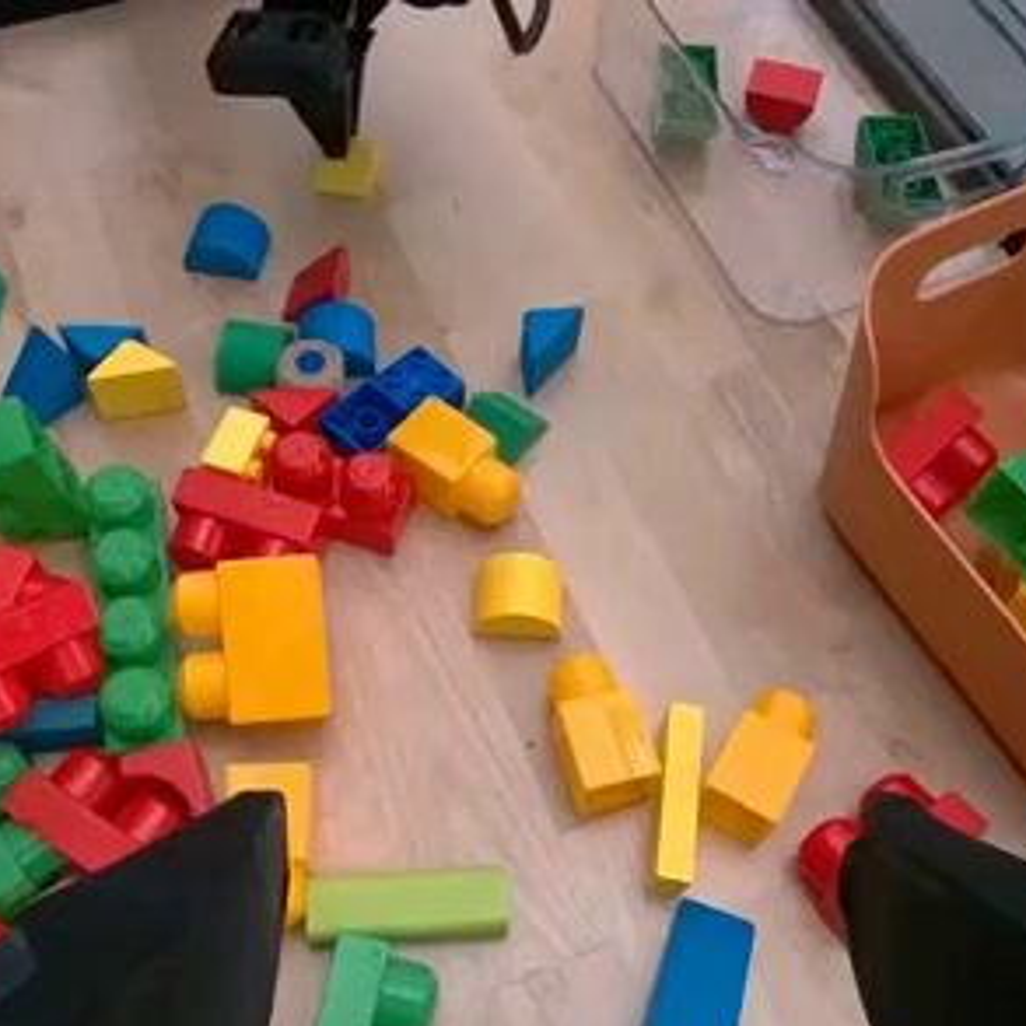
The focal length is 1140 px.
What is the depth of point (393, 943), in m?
0.430
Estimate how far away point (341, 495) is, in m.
0.486
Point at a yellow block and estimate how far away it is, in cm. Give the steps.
Pixel: (761, 765)
Edge pixels: (728, 830), (796, 695)
Size in pixels = sqrt((796 - 728)^2 + (830 - 695)^2) = 151 px
True size: about 6.1 cm
Distance from the camera = focal length * true size / size in pixels = 1140 * 6.1 / 151 = 46.1 cm
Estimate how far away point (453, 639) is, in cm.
48.9
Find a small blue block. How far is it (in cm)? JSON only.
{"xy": [232, 239], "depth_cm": 56.4}
